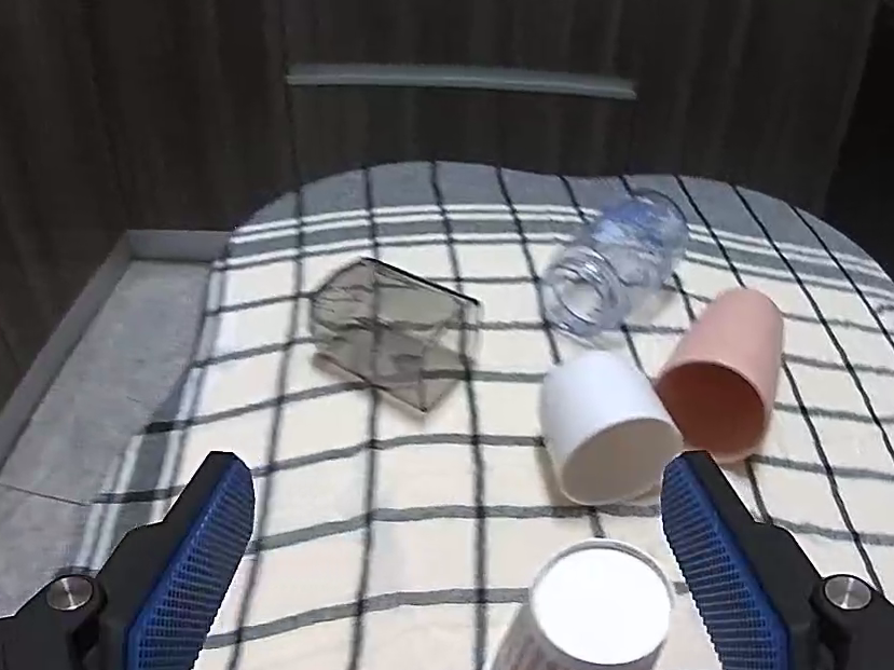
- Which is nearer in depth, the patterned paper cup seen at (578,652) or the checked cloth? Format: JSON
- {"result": "patterned paper cup"}
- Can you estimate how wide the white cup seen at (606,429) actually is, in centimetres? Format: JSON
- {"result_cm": 6.6}
